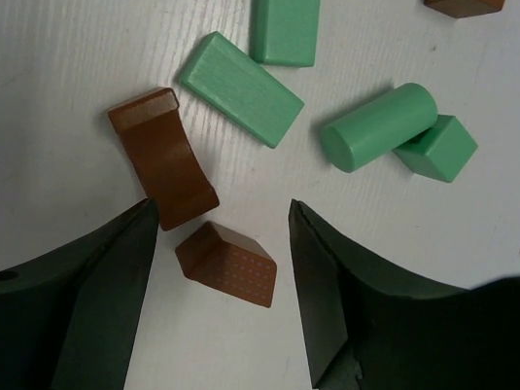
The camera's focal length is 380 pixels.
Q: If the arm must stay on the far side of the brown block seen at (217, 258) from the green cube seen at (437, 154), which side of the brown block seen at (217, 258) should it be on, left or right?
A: Left
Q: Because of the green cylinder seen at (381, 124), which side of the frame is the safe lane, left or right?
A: Left
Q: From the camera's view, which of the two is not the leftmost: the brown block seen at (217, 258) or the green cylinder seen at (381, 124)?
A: The green cylinder
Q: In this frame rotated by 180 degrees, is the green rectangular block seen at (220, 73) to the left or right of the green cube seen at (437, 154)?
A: Right
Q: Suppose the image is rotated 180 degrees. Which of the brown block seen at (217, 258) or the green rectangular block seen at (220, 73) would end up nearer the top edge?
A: The brown block
